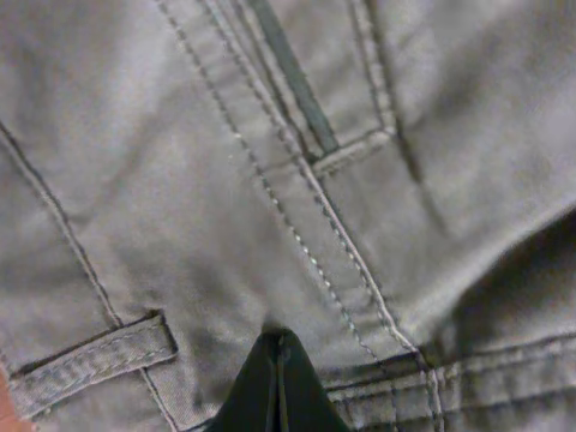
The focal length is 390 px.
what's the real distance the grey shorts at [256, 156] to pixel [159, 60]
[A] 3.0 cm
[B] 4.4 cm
[A]
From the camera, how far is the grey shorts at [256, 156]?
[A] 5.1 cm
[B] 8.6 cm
[B]
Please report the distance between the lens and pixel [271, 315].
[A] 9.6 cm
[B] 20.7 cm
[A]
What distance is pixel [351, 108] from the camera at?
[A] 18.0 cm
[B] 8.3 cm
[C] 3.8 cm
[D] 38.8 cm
[B]
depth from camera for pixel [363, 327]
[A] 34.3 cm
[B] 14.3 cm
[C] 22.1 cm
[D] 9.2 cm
[D]
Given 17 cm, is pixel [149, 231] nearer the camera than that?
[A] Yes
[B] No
[A]
